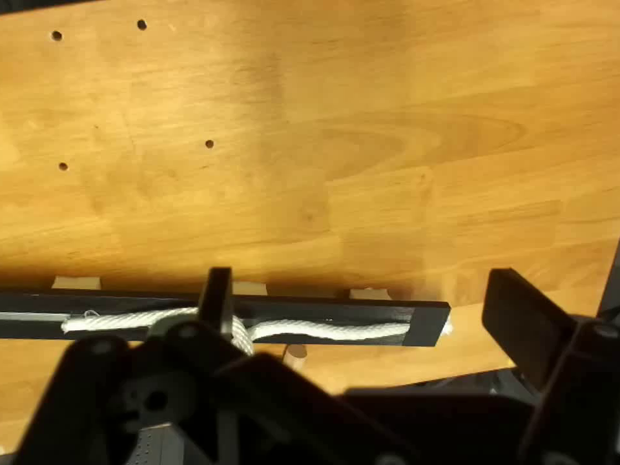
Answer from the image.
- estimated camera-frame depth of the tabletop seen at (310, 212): 57.8 centimeters
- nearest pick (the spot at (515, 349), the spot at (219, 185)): The spot at (515, 349)
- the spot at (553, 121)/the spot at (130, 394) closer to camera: The spot at (130, 394)
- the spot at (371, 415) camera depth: 8.8 centimeters
